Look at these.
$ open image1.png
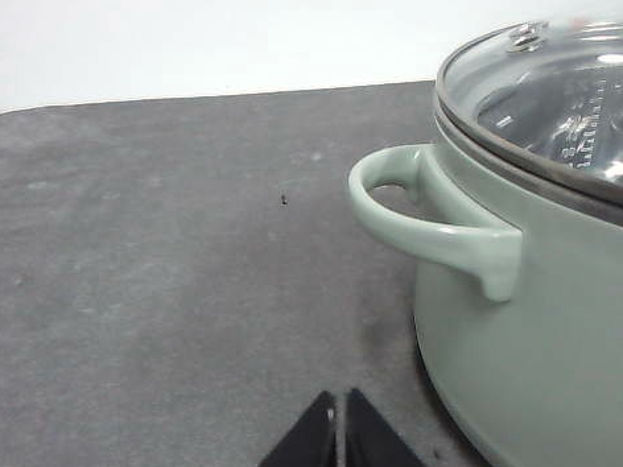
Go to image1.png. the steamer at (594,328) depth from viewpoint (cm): 16.0
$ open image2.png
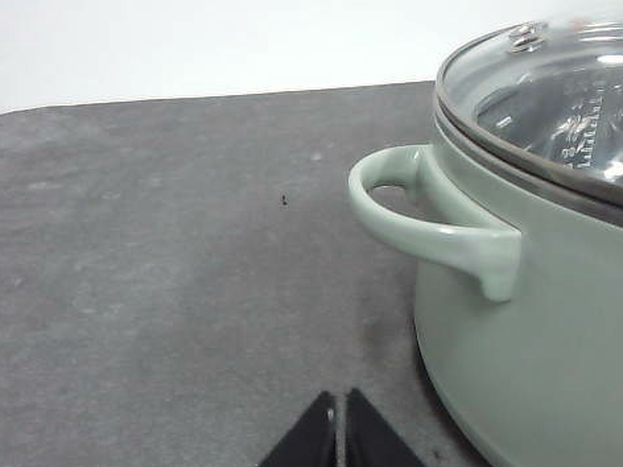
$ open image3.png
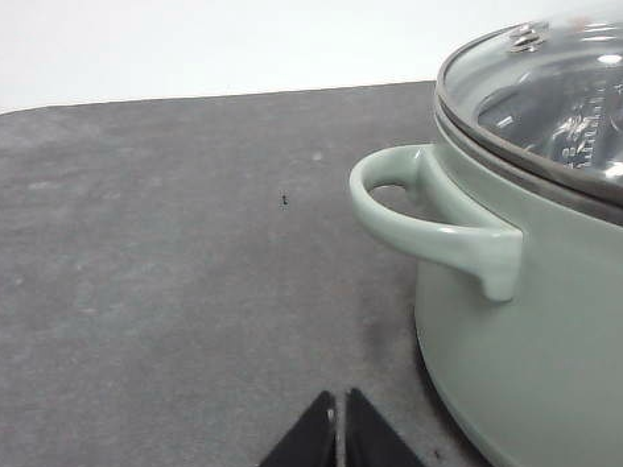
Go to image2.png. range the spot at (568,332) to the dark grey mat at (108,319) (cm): 27.4
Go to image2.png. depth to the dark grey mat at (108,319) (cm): 36.2
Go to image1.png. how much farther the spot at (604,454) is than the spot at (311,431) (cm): 6.7
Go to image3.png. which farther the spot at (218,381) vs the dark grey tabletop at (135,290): dark grey tabletop at (135,290)
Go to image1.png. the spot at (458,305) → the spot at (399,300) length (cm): 14.0
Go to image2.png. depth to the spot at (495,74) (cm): 27.4
